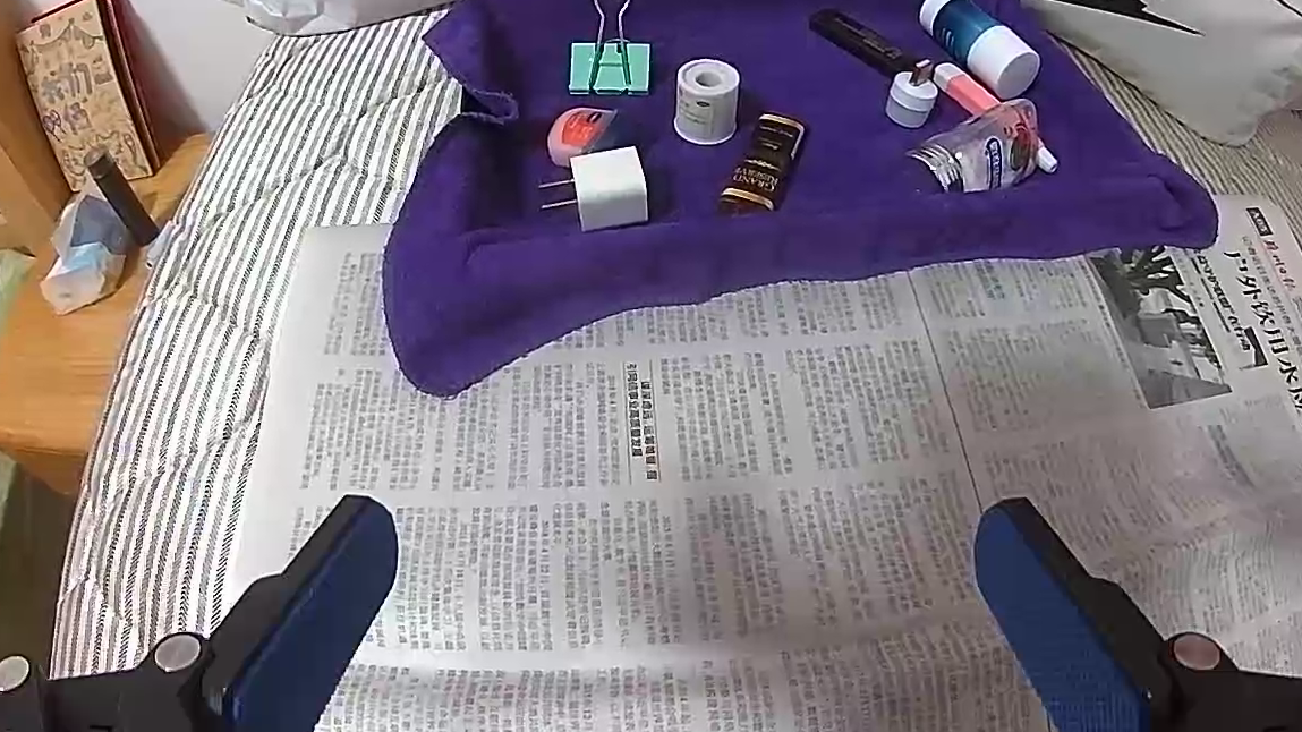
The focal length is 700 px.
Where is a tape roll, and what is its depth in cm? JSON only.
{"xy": [706, 100], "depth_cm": 30.7}
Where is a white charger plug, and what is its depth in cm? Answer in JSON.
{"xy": [610, 188], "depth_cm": 27.7}
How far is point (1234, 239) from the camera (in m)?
0.305
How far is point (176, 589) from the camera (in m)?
0.195
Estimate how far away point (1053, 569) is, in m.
0.082
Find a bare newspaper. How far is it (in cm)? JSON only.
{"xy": [698, 596], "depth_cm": 20.8}
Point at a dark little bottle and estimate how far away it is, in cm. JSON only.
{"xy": [763, 166], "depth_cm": 30.5}
